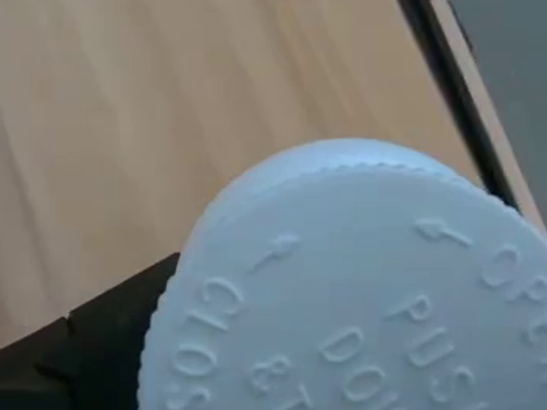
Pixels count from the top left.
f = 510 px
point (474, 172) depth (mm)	238
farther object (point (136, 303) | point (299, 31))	point (299, 31)
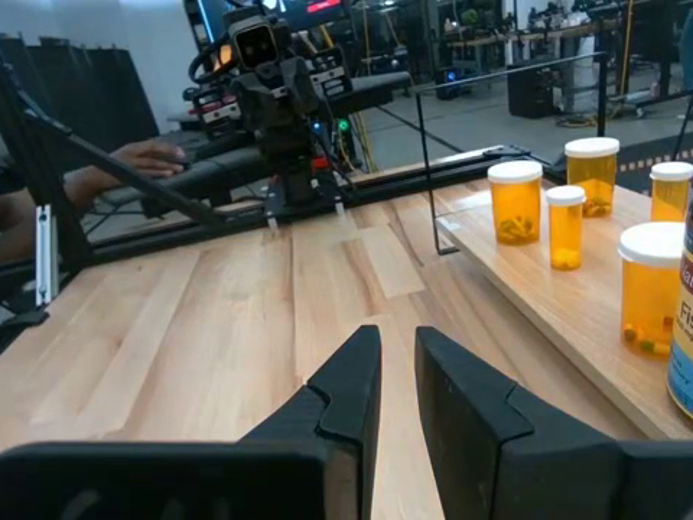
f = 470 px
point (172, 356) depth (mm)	445
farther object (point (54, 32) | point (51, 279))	point (54, 32)
